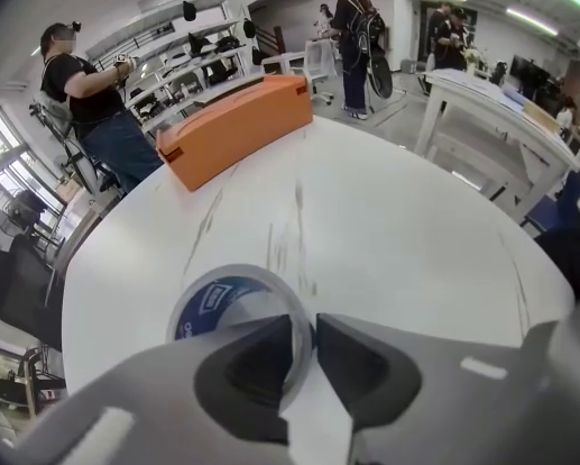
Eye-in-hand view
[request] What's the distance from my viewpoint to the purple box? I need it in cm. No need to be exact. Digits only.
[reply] Can't see any purple box
